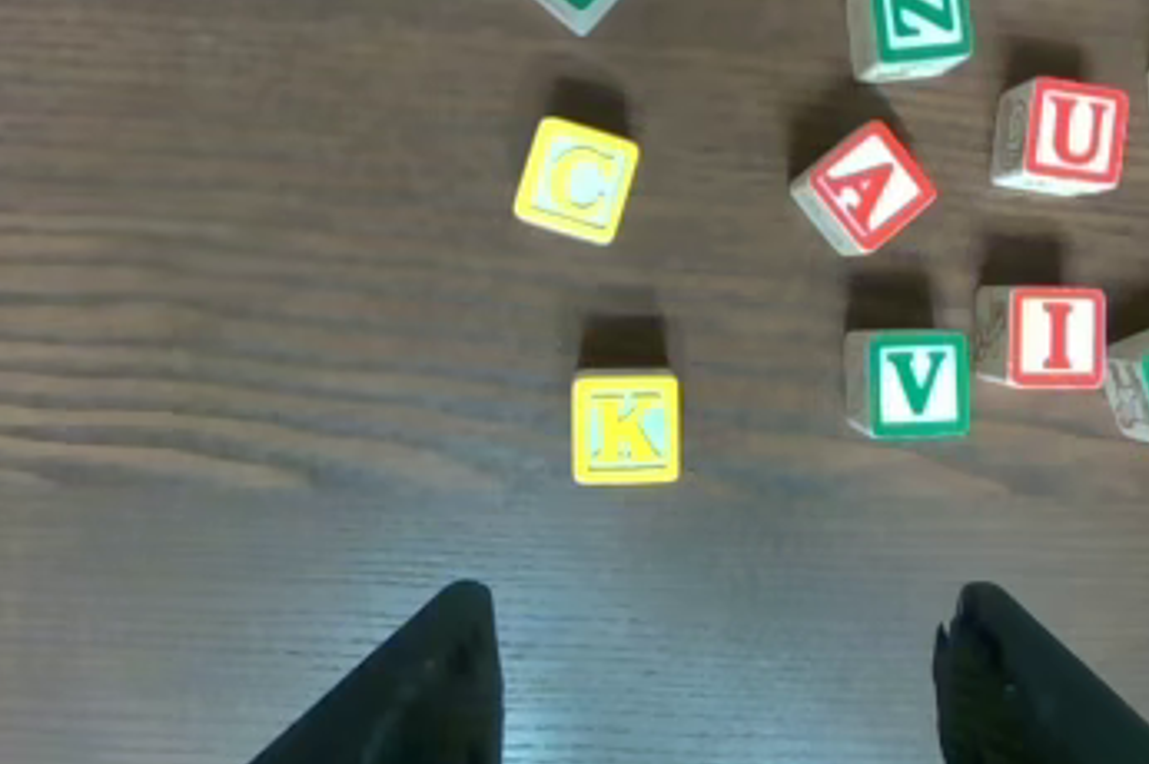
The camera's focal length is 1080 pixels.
Operator: gripper aperture needed for the yellow-lettered cube located at (582,161), in mm?
Robot: 30
